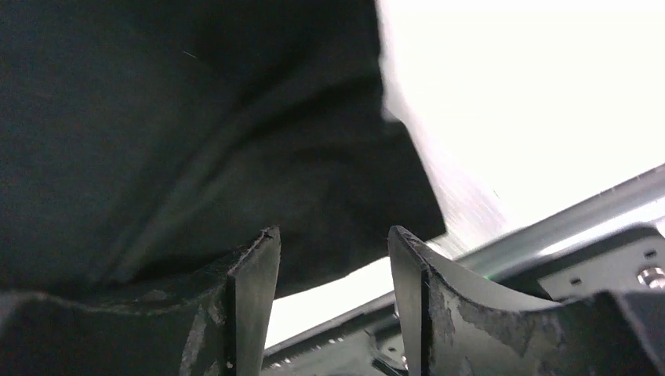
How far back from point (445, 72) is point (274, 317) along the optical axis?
Around 13.0 cm.
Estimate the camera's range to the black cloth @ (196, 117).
Around 16.9 cm.
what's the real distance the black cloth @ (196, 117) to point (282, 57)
Around 5.5 cm.
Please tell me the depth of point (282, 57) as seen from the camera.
Around 14.9 cm.
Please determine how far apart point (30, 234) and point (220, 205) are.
Around 14.3 cm.
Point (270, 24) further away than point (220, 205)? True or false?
False.
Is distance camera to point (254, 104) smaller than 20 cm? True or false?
True.
